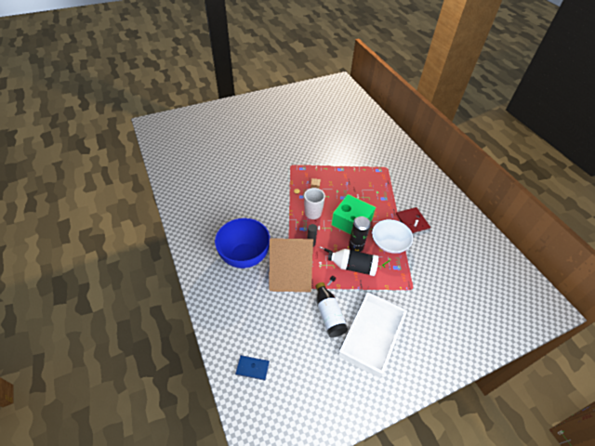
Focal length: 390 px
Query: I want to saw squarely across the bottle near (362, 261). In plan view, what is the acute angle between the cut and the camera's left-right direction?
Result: 79 degrees.
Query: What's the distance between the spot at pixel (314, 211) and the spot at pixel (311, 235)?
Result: 122mm.
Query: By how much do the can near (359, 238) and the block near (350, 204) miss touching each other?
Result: 10mm.
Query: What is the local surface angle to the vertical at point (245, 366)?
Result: 89 degrees.
